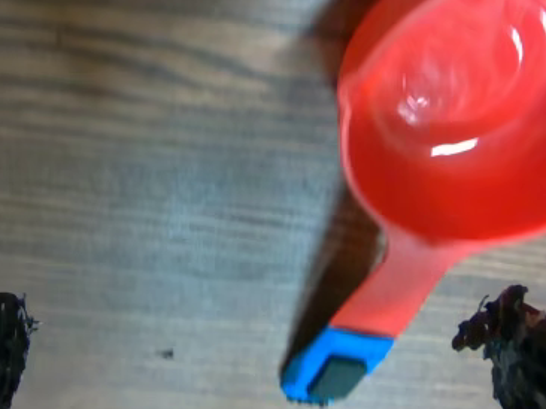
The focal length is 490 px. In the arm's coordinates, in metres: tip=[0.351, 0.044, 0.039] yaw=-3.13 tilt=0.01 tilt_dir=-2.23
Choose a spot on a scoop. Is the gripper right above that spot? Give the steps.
Scoop: at (516, 73)
Where the gripper would land: (260, 197)
Gap right in the picture ≈ 0.061 m
Gap up in the picture ≈ 0.039 m
Picture right, in the arm's axes = (cos(yaw), sin(yaw)) = (cos(-3.13), sin(-3.13)) = (-1.000, -0.012)
Picture up, in the arm's axes = (-sin(yaw), cos(yaw)) = (0.012, -1.000)
Move = gap right × picture right + gap up × picture up = 0.061 × (-1.000, -0.012) + 0.039 × (0.012, -1.000) = (-0.061, -0.040) m
New position = tip + move = (0.351, 0.044) + (-0.061, -0.040) = (0.290, 0.004) m
Length of the move = √((-0.061)² + (-0.040)²) = 0.073 m
Lined up (within 0.02 m)? 0.073 ≥ 0.02, so no
